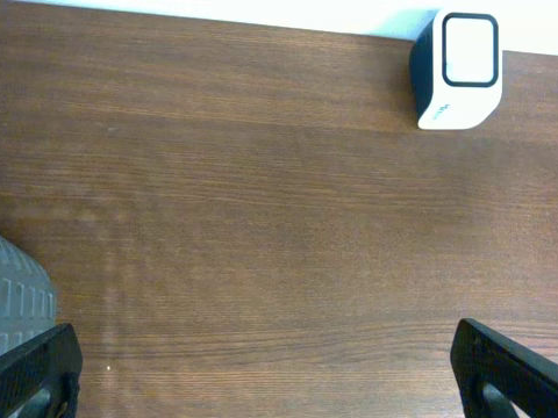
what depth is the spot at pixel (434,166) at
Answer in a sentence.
Relative to the camera, the spot at pixel (434,166) sits at a depth of 19.1 inches.
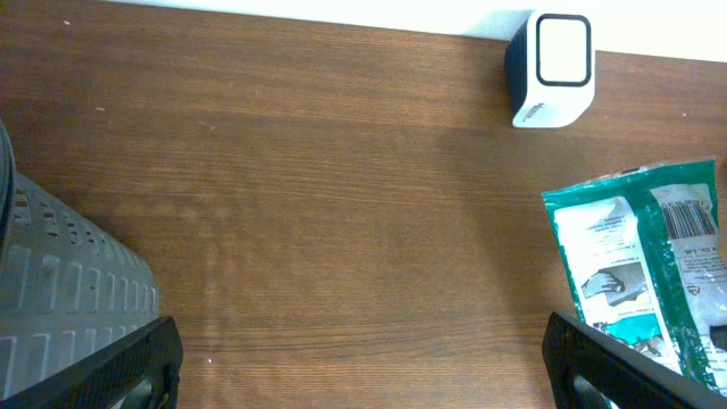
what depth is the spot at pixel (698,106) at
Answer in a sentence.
Relative to the camera, the spot at pixel (698,106) sits at a depth of 21.4 inches.
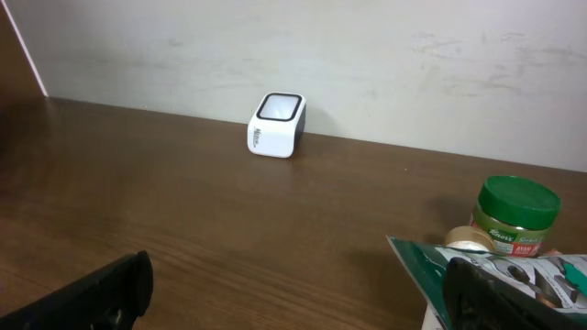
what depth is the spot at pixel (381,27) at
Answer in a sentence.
Relative to the camera, the spot at pixel (381,27) sits at a depth of 20.6 inches.
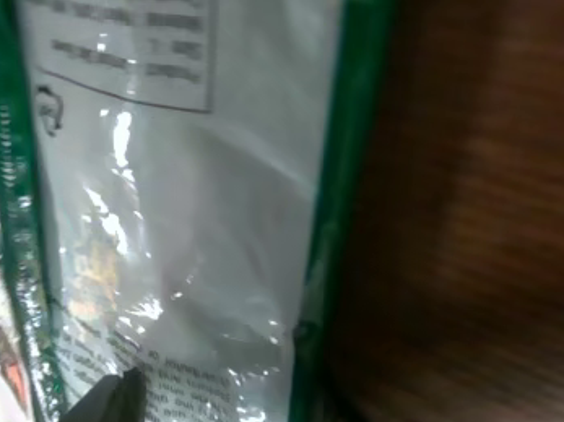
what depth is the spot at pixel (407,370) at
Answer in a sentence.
Relative to the camera, the spot at pixel (407,370) sits at a depth of 3.4 inches.
